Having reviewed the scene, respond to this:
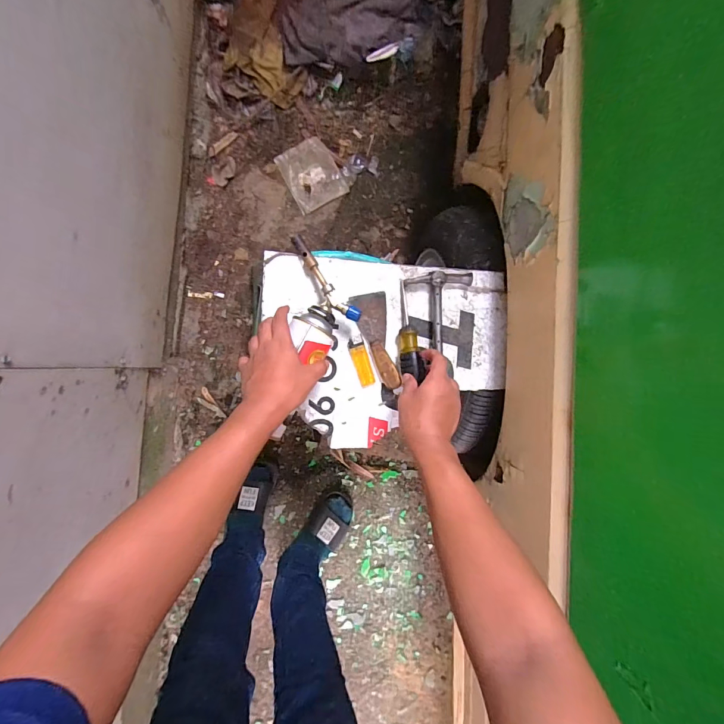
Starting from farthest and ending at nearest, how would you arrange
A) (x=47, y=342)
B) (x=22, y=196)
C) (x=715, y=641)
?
(x=47, y=342), (x=22, y=196), (x=715, y=641)

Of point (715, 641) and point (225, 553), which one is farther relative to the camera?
point (225, 553)

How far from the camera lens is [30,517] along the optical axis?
1.495 ft

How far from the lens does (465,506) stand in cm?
39.4

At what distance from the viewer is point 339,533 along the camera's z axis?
1051 millimetres

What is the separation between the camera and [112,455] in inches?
25.04

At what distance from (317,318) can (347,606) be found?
0.927 meters

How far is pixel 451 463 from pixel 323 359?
0.686ft

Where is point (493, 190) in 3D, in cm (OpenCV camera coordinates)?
(20.2, -26.4, 58.9)

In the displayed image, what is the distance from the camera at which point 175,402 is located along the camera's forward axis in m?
0.944

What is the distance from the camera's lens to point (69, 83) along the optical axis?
1.493 feet

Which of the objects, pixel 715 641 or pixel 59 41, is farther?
pixel 59 41

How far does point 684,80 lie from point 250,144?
853 mm

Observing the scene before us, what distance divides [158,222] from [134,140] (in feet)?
0.475

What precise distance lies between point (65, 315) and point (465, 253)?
0.606m

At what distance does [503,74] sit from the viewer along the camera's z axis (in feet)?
1.879

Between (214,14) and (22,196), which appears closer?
(22,196)

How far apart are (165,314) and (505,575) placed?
0.785 metres

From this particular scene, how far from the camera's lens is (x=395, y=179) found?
1.033 m

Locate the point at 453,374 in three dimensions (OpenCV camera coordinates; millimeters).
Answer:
(146, 20, 606)

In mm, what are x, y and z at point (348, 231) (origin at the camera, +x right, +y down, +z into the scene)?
(-37, -356, 1043)

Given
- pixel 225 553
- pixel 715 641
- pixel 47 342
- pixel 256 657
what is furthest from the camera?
pixel 256 657

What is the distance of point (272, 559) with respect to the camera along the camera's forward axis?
1.026 m
